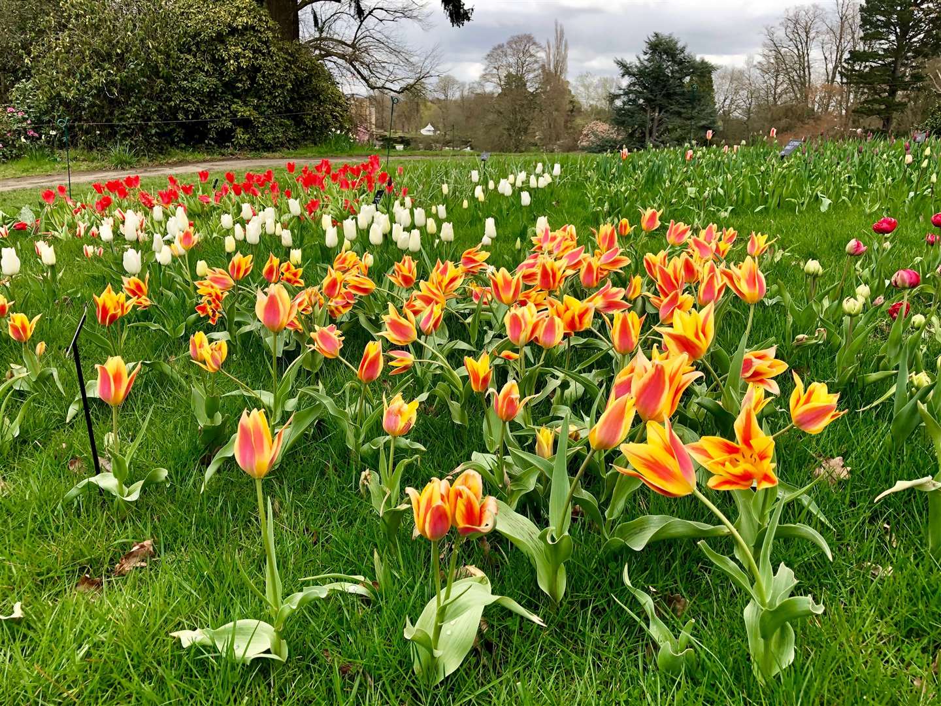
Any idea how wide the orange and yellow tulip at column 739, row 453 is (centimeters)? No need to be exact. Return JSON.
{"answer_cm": 9}

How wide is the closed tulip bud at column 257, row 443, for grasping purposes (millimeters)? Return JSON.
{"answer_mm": 45}

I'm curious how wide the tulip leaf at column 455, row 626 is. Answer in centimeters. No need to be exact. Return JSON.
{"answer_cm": 6}

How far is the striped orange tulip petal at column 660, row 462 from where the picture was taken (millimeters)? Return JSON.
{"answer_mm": 705}

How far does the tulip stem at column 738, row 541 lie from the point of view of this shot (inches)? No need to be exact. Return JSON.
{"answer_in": 29}

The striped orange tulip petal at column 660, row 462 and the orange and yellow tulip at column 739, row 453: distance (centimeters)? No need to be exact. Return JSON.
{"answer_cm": 7}

